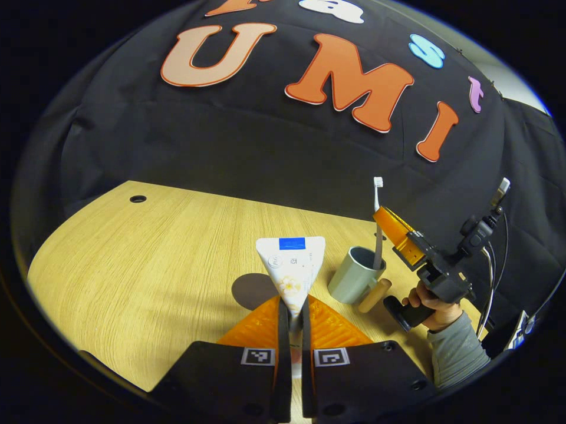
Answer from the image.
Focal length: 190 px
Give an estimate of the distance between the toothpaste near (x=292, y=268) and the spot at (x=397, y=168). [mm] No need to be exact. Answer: 794
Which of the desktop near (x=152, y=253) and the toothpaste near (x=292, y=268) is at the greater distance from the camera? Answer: desktop
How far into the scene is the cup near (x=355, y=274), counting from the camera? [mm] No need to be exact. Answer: 311
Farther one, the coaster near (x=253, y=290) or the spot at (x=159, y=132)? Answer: spot at (x=159, y=132)
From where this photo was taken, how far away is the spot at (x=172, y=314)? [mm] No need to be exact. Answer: 222
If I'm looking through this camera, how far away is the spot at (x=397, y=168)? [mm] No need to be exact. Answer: 686
